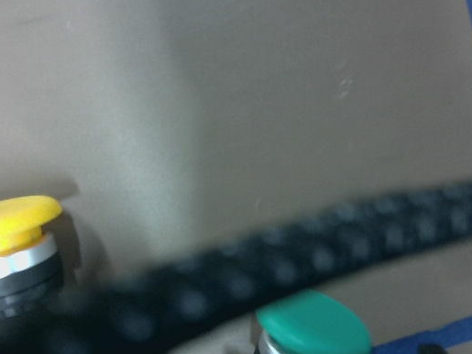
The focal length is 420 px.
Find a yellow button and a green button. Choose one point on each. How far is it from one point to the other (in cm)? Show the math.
Yellow button: at (0, 228), depth ≈ 12.6 cm
Green button: at (312, 325), depth ≈ 13.8 cm
Offset across the image ≈ 9.9 cm
Depth offset = 13.8 - 12.6 = 1.2 cm
Total distance = √(offset across the image² + depth offset²) = √(9.9² + 1.2²) = 10.0 cm
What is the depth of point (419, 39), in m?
0.146
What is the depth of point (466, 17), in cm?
14.5
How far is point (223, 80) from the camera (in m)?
0.147
